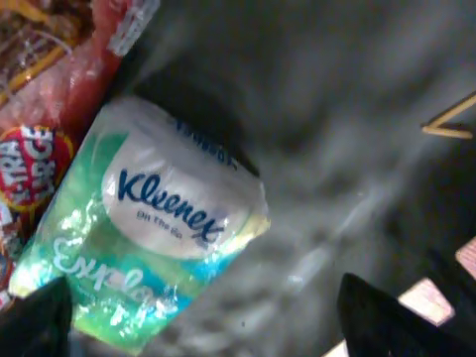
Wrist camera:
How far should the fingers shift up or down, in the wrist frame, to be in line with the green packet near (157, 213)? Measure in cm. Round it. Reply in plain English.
In the eye-in-hand camera, the up/down gap between the gripper's aim and the green packet near (157, 213) is 3 cm up.

